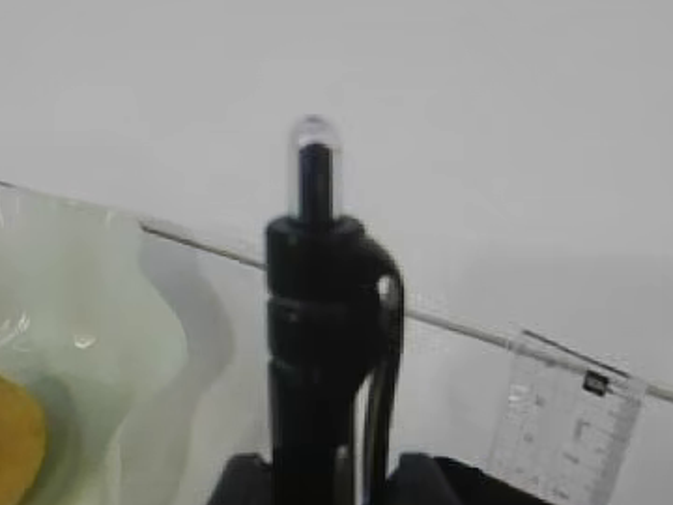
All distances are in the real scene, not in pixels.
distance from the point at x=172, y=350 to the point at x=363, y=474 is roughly 252 millimeters
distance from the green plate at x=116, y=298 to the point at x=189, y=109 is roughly 160 millimeters
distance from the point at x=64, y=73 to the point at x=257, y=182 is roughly 183 millimeters
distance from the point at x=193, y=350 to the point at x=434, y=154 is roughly 146 millimeters
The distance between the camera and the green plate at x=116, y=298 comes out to 387 millimeters.
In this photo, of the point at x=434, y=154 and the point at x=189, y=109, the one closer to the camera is the point at x=434, y=154.
